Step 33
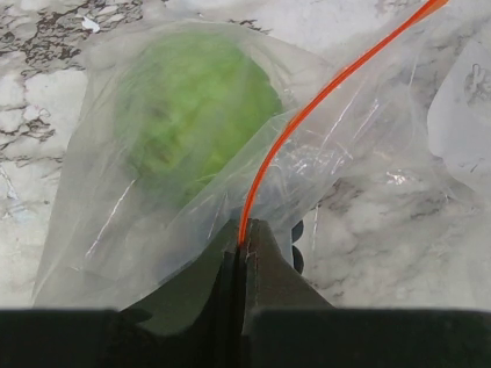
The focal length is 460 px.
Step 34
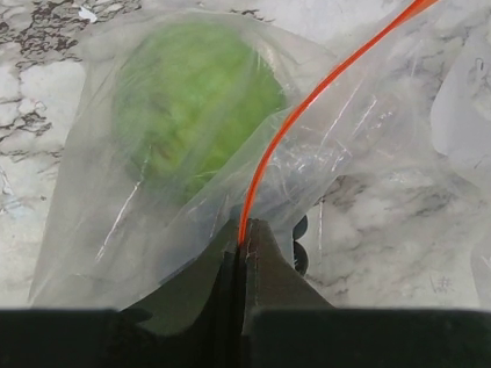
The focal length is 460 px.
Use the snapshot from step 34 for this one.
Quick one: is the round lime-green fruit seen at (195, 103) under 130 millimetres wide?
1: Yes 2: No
1: Yes
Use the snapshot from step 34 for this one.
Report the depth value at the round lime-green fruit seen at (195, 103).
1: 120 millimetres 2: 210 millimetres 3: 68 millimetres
2: 210 millimetres
